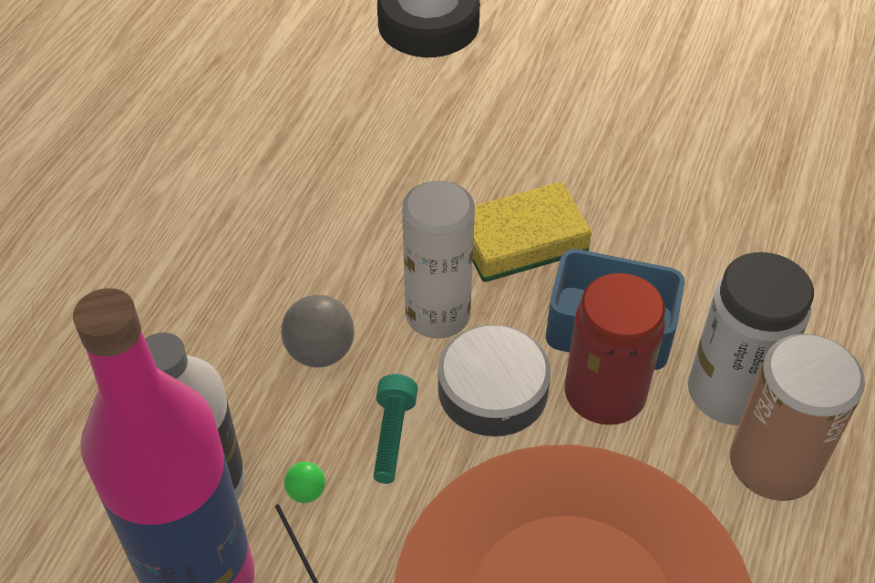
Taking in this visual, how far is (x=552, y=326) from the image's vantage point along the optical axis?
913mm

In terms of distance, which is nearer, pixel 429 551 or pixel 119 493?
pixel 119 493

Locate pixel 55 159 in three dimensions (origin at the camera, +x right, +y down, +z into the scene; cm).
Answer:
(-34.8, -12.0, 106.3)

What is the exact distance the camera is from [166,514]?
2.174 ft

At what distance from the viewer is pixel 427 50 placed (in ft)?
3.744

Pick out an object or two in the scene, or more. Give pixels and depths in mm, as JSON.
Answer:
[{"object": "bottle", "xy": [157, 456], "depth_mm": 633}, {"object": "sponge", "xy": [527, 231], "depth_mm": 974}]

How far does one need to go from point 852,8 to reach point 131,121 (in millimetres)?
735

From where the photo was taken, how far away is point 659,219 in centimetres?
101.9

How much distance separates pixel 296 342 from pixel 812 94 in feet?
1.874

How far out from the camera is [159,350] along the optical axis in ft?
2.396

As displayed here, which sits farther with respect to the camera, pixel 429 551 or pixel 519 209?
pixel 519 209

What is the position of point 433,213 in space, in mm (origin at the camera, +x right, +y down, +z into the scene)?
(-3, -56, 842)

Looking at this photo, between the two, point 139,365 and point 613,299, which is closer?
point 139,365

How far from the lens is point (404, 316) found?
3.124 ft

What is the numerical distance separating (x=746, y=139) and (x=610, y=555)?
0.451 m

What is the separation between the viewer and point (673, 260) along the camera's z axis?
99.0cm

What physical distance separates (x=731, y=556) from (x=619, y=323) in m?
0.177

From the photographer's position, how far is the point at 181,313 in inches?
37.54
